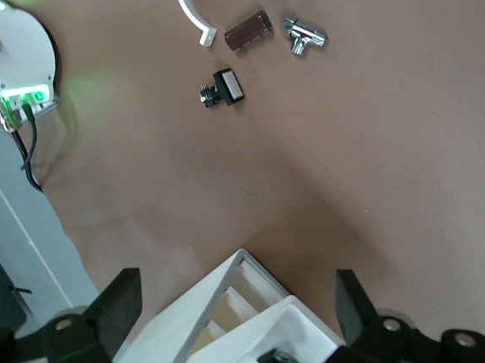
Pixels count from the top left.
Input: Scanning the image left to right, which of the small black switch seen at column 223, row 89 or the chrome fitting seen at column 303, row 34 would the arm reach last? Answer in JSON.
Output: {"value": "the chrome fitting"}
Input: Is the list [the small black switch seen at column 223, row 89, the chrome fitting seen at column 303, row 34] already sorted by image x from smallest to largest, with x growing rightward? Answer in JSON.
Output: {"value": "yes"}
